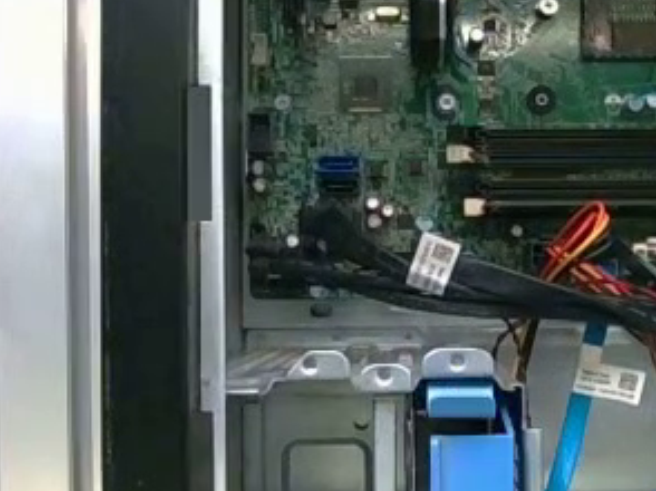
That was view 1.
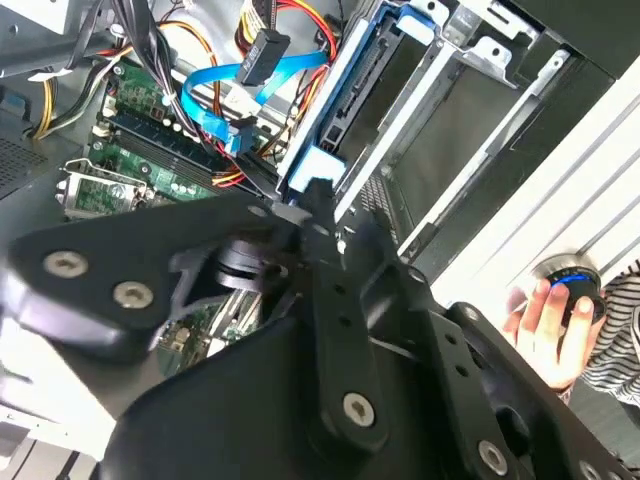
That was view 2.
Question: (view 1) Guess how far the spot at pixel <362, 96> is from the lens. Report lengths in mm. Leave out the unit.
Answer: 359

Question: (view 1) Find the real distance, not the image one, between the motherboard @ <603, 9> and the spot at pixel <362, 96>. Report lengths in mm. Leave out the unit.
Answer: 104

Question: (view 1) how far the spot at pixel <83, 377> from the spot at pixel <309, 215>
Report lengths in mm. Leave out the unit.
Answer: 131

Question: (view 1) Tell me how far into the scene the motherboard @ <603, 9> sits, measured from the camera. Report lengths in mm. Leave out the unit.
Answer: 353

